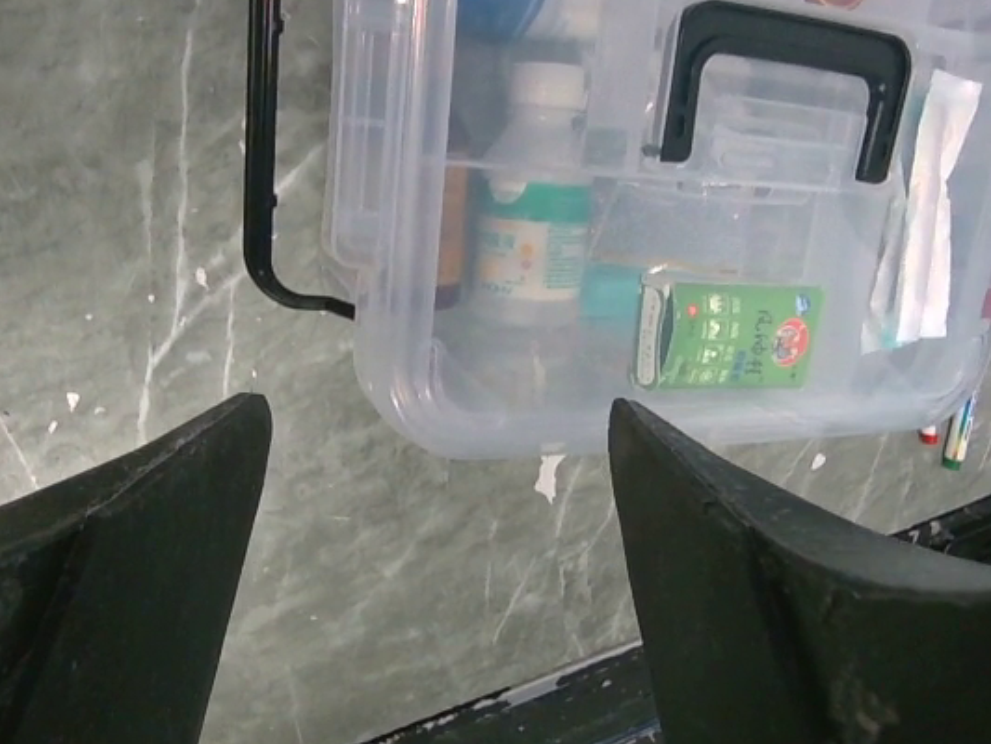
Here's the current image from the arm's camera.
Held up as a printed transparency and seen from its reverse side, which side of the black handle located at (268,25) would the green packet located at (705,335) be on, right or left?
left

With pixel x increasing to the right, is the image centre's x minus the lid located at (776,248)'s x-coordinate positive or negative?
negative

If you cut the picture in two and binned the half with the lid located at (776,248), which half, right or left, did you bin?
right

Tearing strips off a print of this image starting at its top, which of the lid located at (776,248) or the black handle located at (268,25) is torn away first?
the black handle

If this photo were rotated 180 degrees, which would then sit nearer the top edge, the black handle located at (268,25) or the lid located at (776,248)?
the lid

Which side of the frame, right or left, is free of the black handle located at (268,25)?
right

